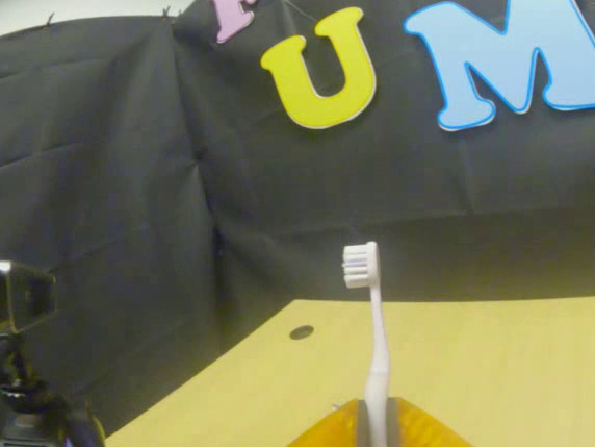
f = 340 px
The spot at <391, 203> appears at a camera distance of 0.722 m.
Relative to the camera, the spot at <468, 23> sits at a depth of 0.444 m.
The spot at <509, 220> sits 0.523 m from the camera.
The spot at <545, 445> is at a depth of 0.187 m.
